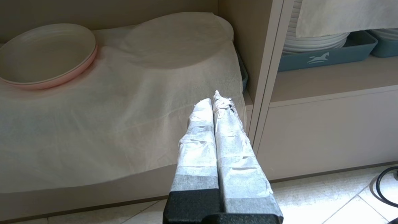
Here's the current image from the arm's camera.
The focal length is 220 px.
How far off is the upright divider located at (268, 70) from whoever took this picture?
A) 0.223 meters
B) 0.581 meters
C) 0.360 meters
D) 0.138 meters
C

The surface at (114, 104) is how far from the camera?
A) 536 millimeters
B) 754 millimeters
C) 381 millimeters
C

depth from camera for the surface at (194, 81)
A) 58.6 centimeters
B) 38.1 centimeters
B

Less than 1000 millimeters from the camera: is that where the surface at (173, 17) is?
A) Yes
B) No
A

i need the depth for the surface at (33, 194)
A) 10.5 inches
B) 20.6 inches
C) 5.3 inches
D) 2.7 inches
B

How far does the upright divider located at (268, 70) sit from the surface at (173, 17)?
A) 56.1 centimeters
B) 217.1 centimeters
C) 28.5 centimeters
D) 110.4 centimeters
C

